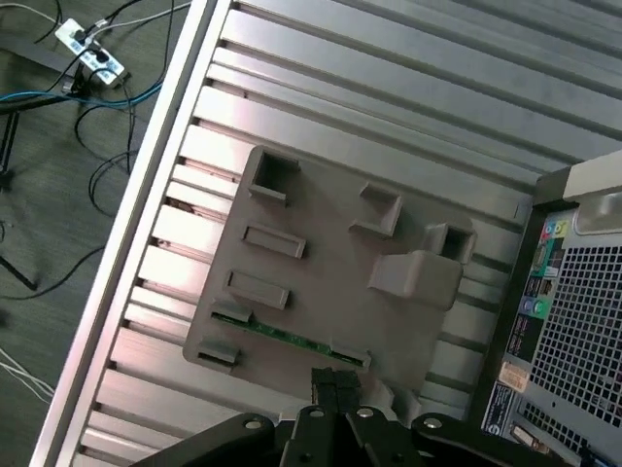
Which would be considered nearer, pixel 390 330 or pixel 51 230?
pixel 390 330

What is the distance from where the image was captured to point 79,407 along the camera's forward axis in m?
0.347

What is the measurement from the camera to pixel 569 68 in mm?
373

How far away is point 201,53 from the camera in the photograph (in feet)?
1.191

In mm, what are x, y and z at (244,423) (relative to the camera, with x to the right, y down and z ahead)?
(-19, 53, 110)

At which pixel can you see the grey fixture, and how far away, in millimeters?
[322, 263], 351 millimeters

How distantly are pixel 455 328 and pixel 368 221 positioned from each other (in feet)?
0.425

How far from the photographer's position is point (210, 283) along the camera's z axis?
0.347m

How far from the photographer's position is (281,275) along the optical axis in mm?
349

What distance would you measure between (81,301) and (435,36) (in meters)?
1.205

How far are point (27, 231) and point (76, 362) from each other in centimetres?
105.2

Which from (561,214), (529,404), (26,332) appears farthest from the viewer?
(26,332)

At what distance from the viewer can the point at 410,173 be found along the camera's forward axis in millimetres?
364

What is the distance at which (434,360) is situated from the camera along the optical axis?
0.358m

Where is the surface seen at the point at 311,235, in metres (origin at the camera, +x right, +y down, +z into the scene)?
(0.002, -0.003, 0.352)

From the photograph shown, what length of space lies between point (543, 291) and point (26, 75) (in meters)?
1.423

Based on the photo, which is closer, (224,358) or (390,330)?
(224,358)

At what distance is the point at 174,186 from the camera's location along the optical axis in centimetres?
35.8
